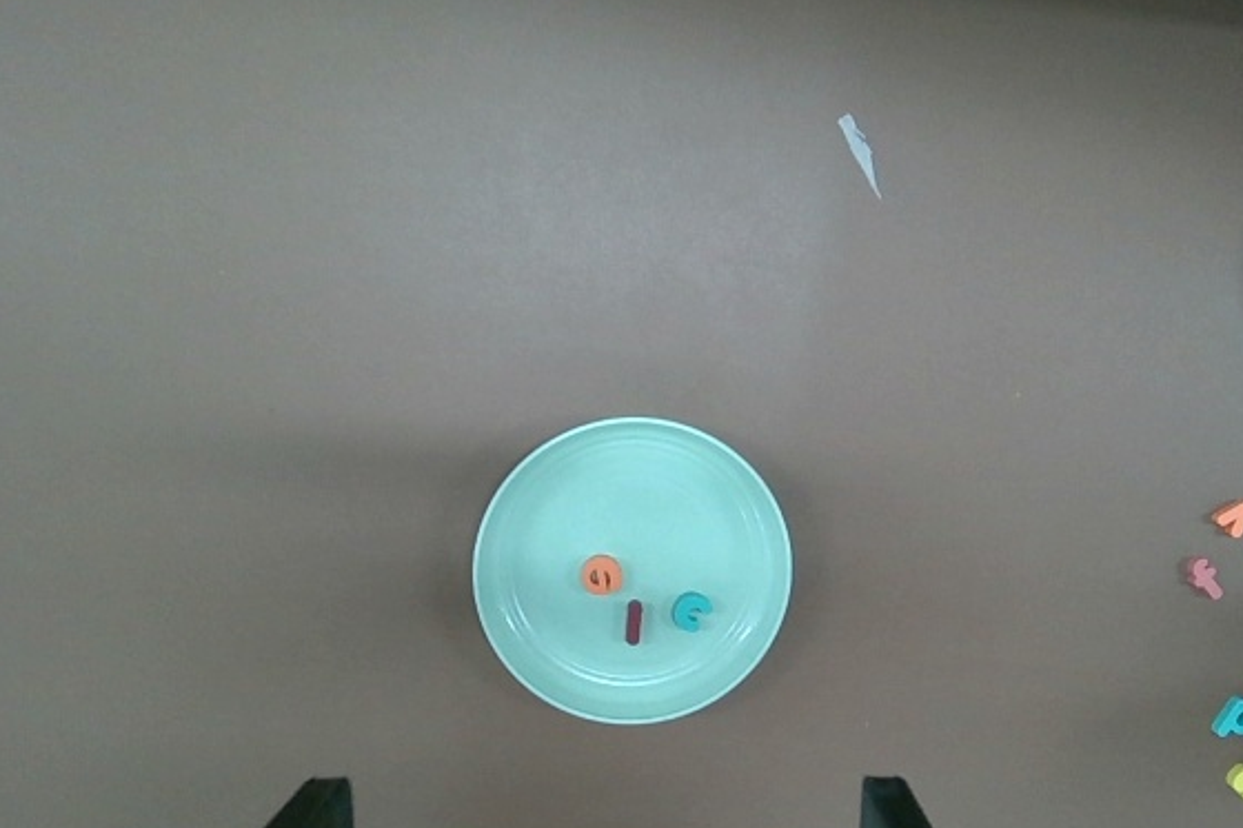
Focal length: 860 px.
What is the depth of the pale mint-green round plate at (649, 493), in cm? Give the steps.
Actual size ≈ 19.8 cm
Edge pixels: (473, 570), (791, 570)
Apparent size = 791 − 473 = 318 px
Depth = focal length × actual size ÷ apparent size = 860 × 19.8 ÷ 318 = 53.5 cm
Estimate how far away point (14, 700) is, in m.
0.538
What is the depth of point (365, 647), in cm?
55.2
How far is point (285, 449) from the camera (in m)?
0.528
